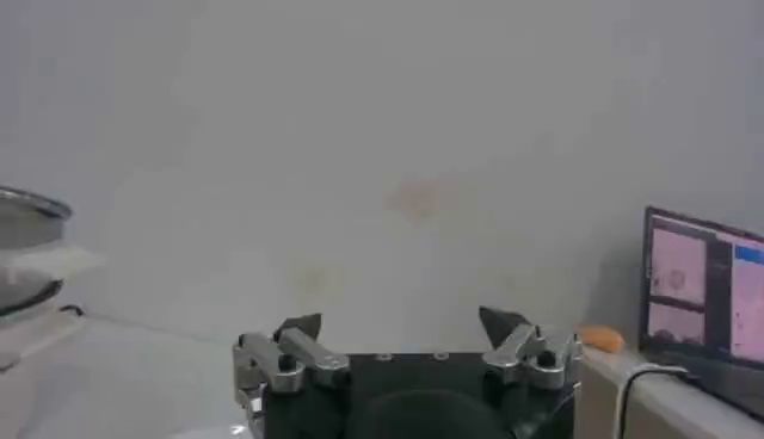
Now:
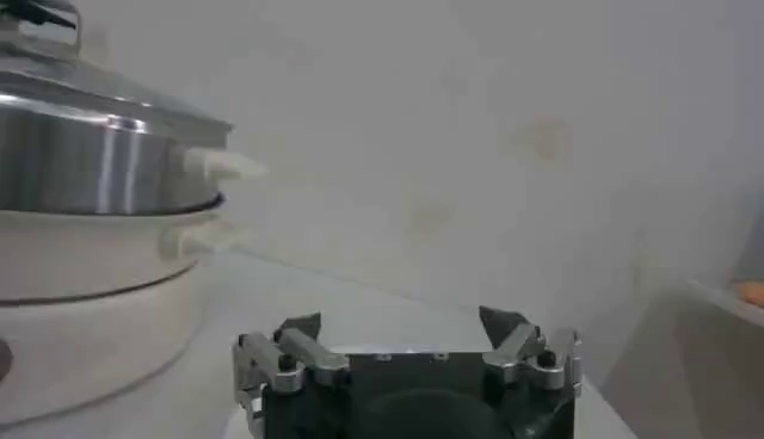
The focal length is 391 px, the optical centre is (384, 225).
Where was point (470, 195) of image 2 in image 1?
[352, 254]
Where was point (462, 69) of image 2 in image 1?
[338, 139]
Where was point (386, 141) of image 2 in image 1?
[268, 205]
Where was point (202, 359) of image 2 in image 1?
out of view
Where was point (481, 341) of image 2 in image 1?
hidden
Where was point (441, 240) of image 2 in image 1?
[326, 299]
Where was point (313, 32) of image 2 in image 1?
[193, 102]
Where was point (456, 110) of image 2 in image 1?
[335, 176]
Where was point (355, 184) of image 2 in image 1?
[238, 247]
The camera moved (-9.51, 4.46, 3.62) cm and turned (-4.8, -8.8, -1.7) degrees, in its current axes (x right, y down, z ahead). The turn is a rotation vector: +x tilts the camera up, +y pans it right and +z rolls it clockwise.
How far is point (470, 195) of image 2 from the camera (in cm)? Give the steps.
Match in image 1: (352, 254)
Lens distortion: small
With the camera's turn undone = (352, 254) rotated by (4.8, 8.8, 1.7) degrees = (412, 221)
Shift in x = 412 - 470 = -58 px
Pixels from centre = 412 - 384 = 28 px
Depth = (focal length * move right - pixels from centre * move ahead) / shift = (391 * (-9.51) - 28 * 3.62) / (-58) = (-3718.41 - 101.36) / (-58) = -3819.77 / (-58) = 65.9 cm
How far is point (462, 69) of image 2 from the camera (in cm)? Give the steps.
Match in image 1: (338, 139)
Lens distortion: small
With the camera's turn undone = (338, 139) rotated by (4.8, 8.8, 1.7) degrees = (401, 104)
Shift in x = 401 - 462 = -61 px
Pixels from centre = 401 - 384 = 17 px
Depth = (focal length * move right - pixels from centre * move ahead) / shift = (391 * (-9.51) - 17 * 3.62) / (-61) = (-3718.41 - 61.54) / (-61) = -3779.95 / (-61) = 62.0 cm
